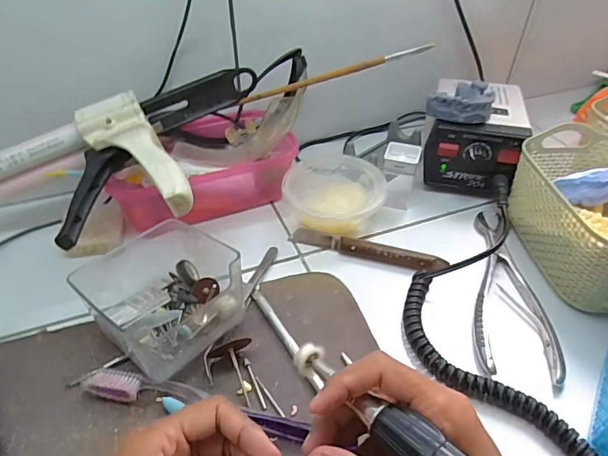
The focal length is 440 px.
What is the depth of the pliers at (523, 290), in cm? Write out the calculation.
Opposite edges: (482, 211), (555, 393)
Actual size parallel to the image plane ~ 17.6 cm
Apparent size = sqrt((555 - 482)**2 + (393 - 211)**2) = 196 px
Distance from the camera = focal length * actual size / apparent size = 440 * 17.6 / 196 = 39.5 cm
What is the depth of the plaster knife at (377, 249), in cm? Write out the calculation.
Opposite edges: (293, 234), (445, 267)
Actual size parallel to the image plane ~ 14.9 cm
Apparent size = sqrt((445 - 293)**2 + (267 - 234)**2) = 156 px
Distance from the camera = focal length * actual size / apparent size = 440 * 14.9 / 156 = 42.0 cm
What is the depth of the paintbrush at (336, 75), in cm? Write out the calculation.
Opposite edges: (238, 103), (435, 45)
Actual size parallel to the image plane ~ 19.5 cm
Apparent size = sqrt((435 - 238)**2 + (103 - 45)**2) = 205 px
Distance from the camera = focal length * actual size / apparent size = 440 * 19.5 / 205 = 41.9 cm
